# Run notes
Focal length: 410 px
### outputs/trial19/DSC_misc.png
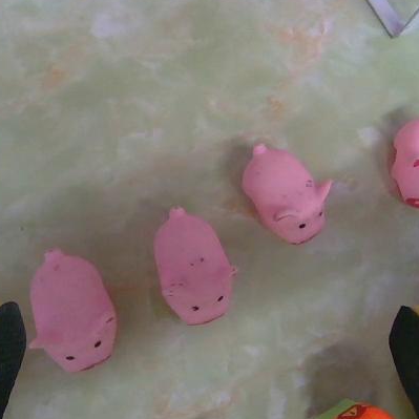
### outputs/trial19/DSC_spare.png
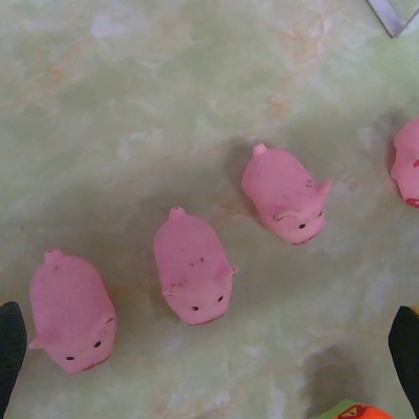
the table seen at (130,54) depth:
233 mm
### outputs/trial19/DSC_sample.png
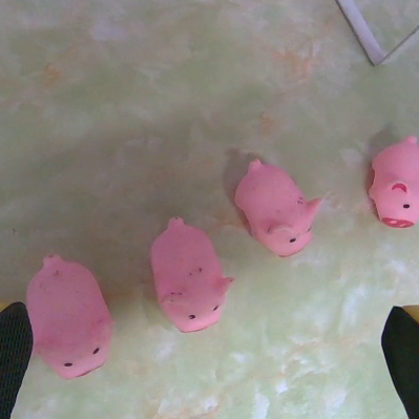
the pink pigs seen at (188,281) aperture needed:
31 mm
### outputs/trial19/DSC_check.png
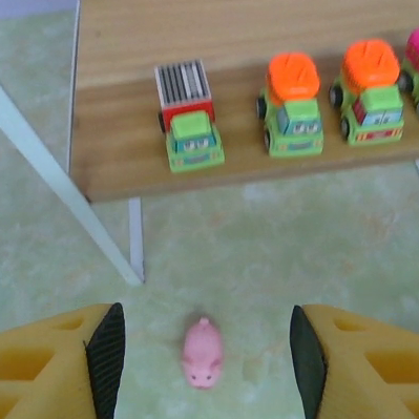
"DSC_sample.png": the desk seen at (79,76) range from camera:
224 mm
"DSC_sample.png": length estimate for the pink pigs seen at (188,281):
45 mm
